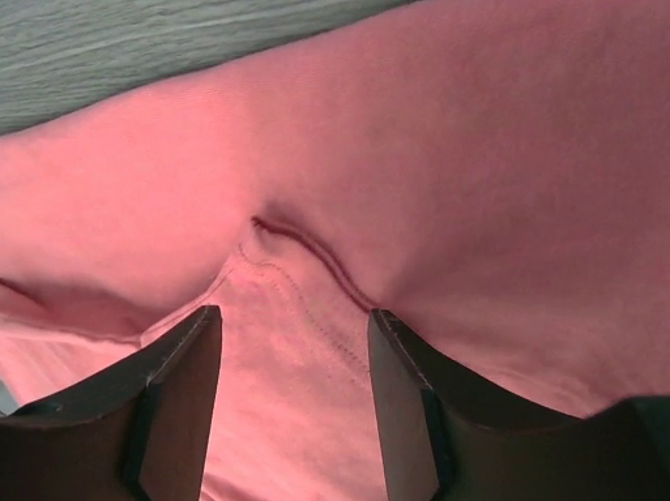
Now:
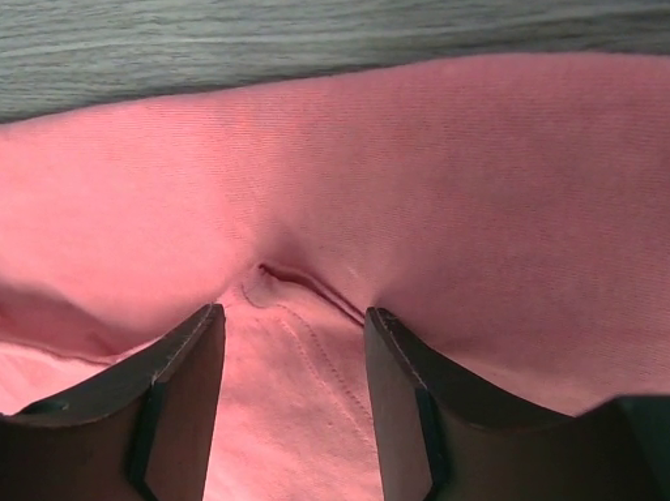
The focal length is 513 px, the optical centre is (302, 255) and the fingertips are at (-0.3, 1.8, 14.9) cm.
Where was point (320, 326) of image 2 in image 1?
[309, 285]
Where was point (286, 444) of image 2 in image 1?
[293, 401]
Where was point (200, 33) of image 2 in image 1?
[199, 18]
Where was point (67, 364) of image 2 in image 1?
[99, 345]
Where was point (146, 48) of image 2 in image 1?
[156, 39]
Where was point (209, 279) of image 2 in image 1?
[221, 249]
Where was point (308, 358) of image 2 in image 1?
[300, 319]
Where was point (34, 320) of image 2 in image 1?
[75, 309]
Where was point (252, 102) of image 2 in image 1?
[245, 72]
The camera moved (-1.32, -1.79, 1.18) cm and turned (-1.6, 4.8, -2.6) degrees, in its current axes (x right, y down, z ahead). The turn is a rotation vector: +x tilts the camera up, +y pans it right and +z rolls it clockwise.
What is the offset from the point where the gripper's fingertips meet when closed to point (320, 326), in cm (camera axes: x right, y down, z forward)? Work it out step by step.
Match in image 1: (309, 285)
Lens distortion: small
Corrected for the turn = (309, 285) rotated by (1.6, -4.8, 2.6) degrees = (265, 270)
Parallax in y = 270 - 326 = -56 px
Pixels from centre = 270 - 255 = 15 px
Depth = (focal length · move down - pixels from centre · move ahead) / parallax = (513 · (-1.79) - 15 · 1.18) / (-56) = (-918.27 - 17.7) / (-56) = -935.97 / (-56) = 16.7 cm
Right of the camera = (x - centre x) · depth / focal length = (320 - 302) · 16.7 / 513 = 0.6 cm
Down from the camera = (y - centre y) · depth / focal length = (326 - 255) · 16.7 / 513 = 2.3 cm
From the fingertips = (right, down, depth) - fingertips = (0.6, 2.3, 16.7) - (-0.3, 1.8, 14.9) = (0.9, 0.5, 1.8) cm
Between the fingers? maybe
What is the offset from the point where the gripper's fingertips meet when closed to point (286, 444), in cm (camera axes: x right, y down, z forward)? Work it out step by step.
Match in image 1: (293, 401)
Lens distortion: small
Corrected for the turn = (293, 401) rotated by (1.6, -4.8, 2.6) degrees = (244, 385)
Parallax in y = 385 - 444 = -59 px
Pixels from centre = 385 - 255 = 130 px
Depth = (focal length · move down - pixels from centre · move ahead) / parallax = (513 · (-1.79) - 130 · 1.18) / (-59) = (-918.27 - 153.4) / (-59) = -1071.67 / (-59) = 18.2 cm
Right of the camera = (x - centre x) · depth / focal length = (286 - 302) · 18.2 / 513 = -0.6 cm
Down from the camera = (y - centre y) · depth / focal length = (444 - 255) · 18.2 / 513 = 6.7 cm
From the fingertips = (right, down, depth) - fingertips = (-0.6, 6.7, 18.2) - (-0.3, 1.8, 14.9) = (-0.3, 4.9, 3.3) cm
Between the fingers? no
